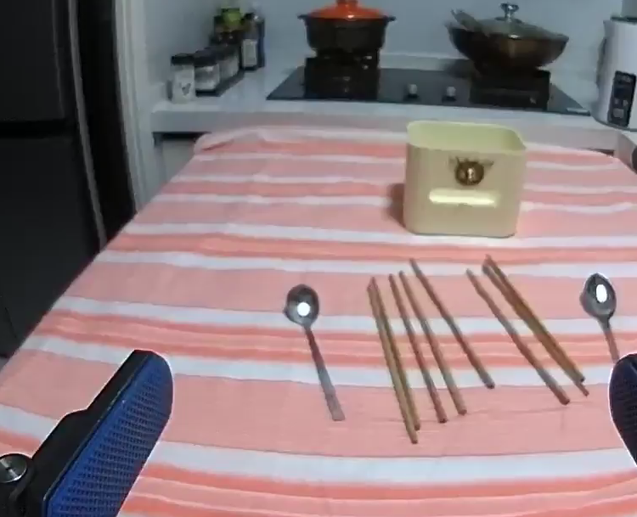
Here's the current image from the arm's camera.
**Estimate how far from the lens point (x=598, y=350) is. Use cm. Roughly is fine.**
~47 centimetres

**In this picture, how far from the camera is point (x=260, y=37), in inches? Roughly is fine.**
~58 inches

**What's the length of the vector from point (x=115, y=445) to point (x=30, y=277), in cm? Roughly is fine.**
~145 centimetres

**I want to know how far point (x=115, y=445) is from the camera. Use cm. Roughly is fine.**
~9 centimetres

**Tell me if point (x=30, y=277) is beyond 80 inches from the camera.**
no

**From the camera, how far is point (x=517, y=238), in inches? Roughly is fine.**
~27 inches

